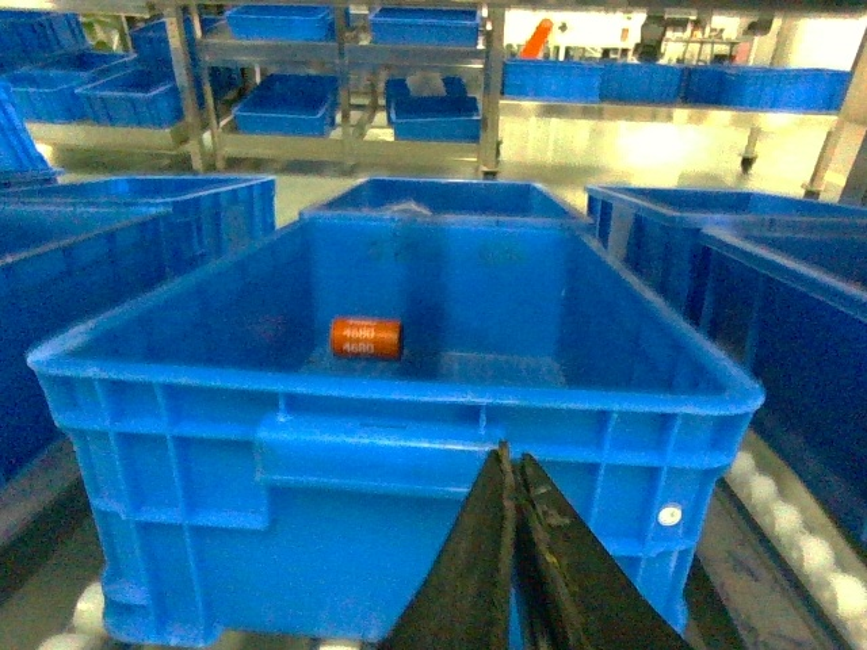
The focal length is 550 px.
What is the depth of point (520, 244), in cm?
61.5
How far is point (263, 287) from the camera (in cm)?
48.1
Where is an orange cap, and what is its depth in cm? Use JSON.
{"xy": [365, 337], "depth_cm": 60.4}
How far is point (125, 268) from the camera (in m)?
0.555
